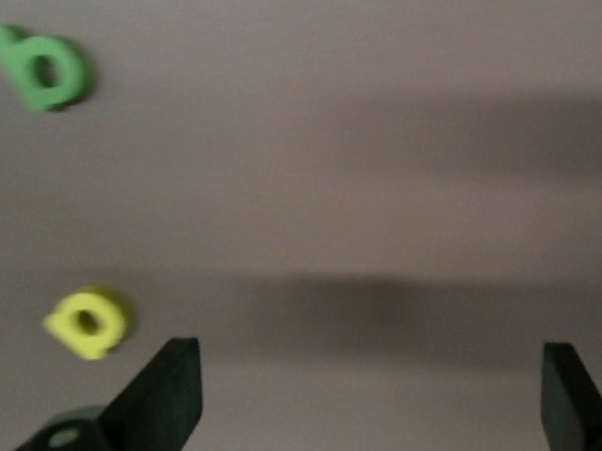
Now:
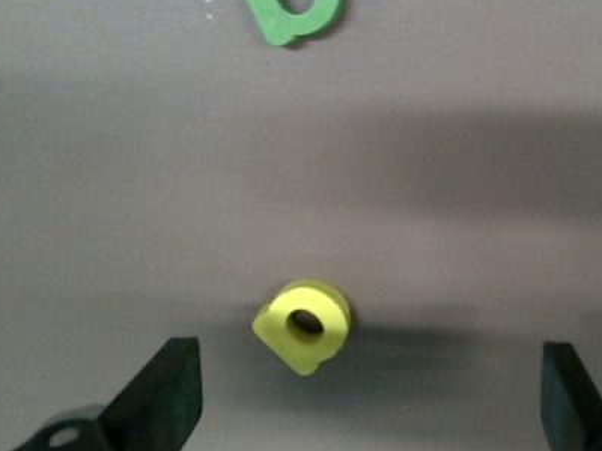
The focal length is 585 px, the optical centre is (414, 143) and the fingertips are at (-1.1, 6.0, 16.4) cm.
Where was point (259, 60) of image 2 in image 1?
[25, 122]
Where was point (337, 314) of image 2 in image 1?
[110, 312]
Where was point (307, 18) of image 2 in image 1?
[58, 91]
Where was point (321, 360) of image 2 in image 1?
[107, 347]
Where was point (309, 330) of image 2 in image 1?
[92, 325]
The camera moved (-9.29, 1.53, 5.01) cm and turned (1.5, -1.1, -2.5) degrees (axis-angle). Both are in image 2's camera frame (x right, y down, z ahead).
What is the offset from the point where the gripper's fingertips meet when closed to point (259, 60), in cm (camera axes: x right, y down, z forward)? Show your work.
Same point in image 1: (25, 122)
Lens distortion: small
With the camera's turn undone = (25, 122) rotated by (-1.5, 1.1, 2.5) degrees = (42, 121)
Parallax in x = 42 − 259 = -217 px
Pixels from centre = 42 − 414 = -372 px
Depth = (focal length × move right − pixels from centre × move ahead) / parallax = (585 × (-9.29) − (-372) × 5.01) / (-217) = (-5434.65 − (-1863.72)) / (-217) = -3570.93 / (-217) = 16.5 cm
Right of the camera = (x − centre x) × depth / focal length = (259 − 414) × 16.5 / 585 = -4.4 cm
Down from the camera = (y − centre y) × depth / focal length = (60 − 143) × 16.5 / 585 = -2.3 cm
Offset = (right, down, depth) − fingertips = (-4.4, -2.3, 16.5) − (-1.1, 6.0, 16.4) = (-3.3, -8.3, 0.1) cm
Would the fingertips close on that exact spot? no
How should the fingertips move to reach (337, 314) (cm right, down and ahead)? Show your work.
Same point in image 1: (110, 312)
Lens distortion: small
With the camera's turn undone = (110, 312) rotated by (-1.5, 1.1, 2.5) degrees = (115, 314)
Parallax in x = 115 − 337 = -222 px
Pixels from centre = 115 − 414 = -299 px
Depth = (focal length × move right − pixels from centre × move ahead) / parallax = (585 × (-9.29) − (-299) × 5.01) / (-222) = (-5434.65 − (-1497.99)) / (-222) = -3936.66 / (-222) = 17.7 cm
Right of the camera = (x − centre x) × depth / focal length = (337 − 414) × 17.7 / 585 = -2.3 cm
Down from the camera = (y − centre y) × depth / focal length = (314 − 143) × 17.7 / 585 = 5.2 cm
Offset = (right, down, depth) − fingertips = (-2.3, 5.2, 17.7) − (-1.1, 6.0, 16.4) = (-1.2, -0.8, 1.3) cm
Would the fingertips close on that exact spot? maybe
